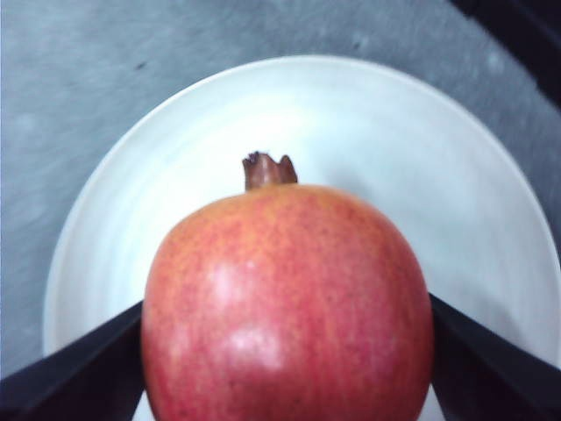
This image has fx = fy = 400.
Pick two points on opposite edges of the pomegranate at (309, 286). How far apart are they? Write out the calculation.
Actual size ≈ 6.5 cm
Edges: (146, 286), (425, 286)
Apparent size = 425 − 146 = 279 px
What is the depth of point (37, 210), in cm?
21.3
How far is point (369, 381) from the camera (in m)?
0.07
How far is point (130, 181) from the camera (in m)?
0.19
